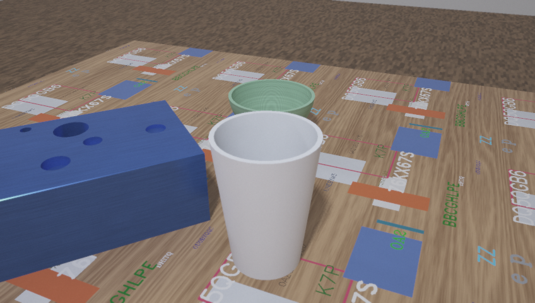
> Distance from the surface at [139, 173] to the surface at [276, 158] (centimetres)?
9.2
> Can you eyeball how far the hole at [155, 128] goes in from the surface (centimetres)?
0.3
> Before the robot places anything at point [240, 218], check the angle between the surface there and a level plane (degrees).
84
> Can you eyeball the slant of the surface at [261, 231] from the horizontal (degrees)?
84
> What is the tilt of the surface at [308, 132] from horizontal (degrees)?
84
